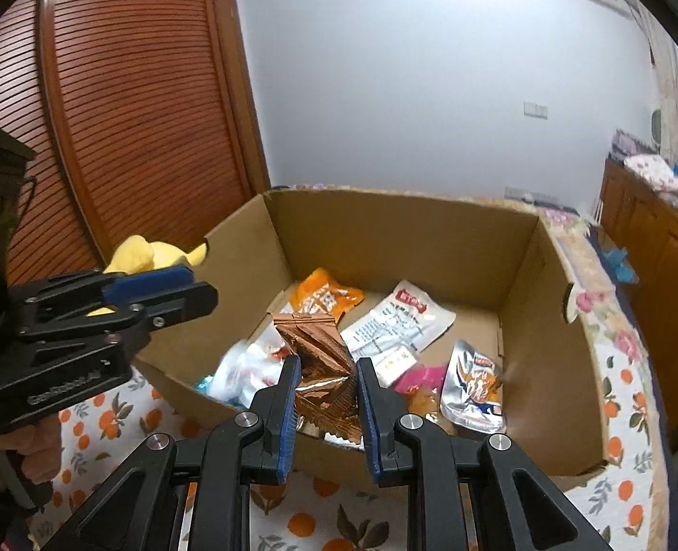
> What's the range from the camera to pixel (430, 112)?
1602 millimeters
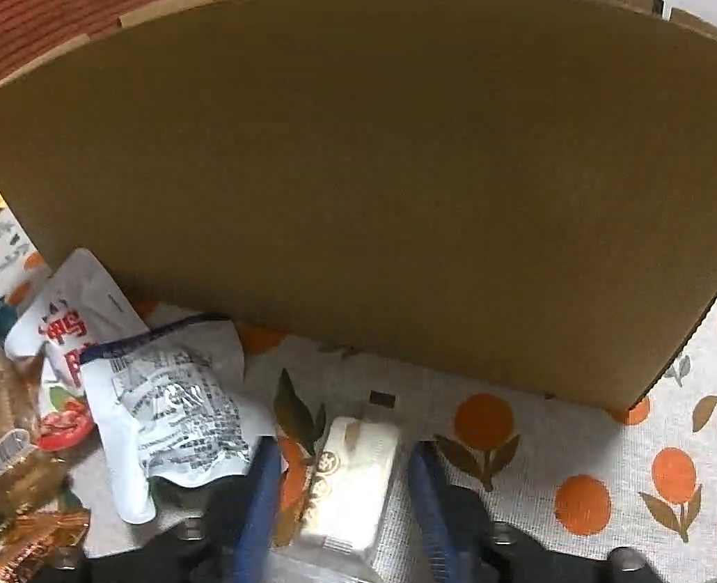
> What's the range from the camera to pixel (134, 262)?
166 millimeters
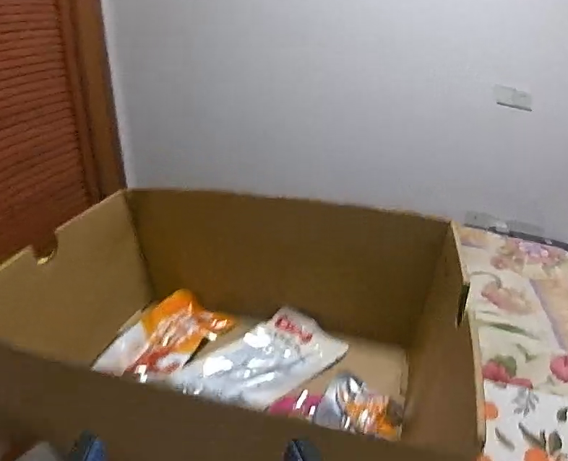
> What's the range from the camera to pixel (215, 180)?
2290 millimeters
